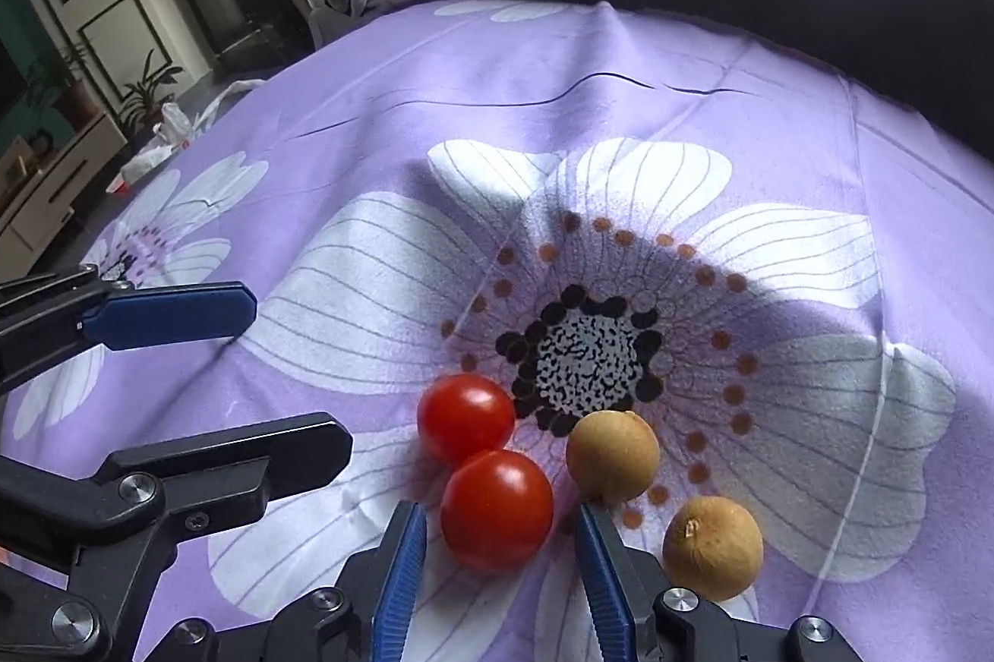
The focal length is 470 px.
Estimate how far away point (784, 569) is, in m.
0.10
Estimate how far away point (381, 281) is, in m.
0.16
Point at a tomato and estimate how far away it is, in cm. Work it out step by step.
Location: (499, 499)
Endpoints: (497, 450), (497, 572)
Size in the image = 572 - 450 = 122 px
Actual size ~ 3.0 cm
Depth = focal length * actual size / size in the image = 470 * 3.0 / 122 = 11.6 cm
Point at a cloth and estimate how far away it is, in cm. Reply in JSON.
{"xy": [874, 359], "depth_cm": 10.2}
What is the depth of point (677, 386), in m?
0.13
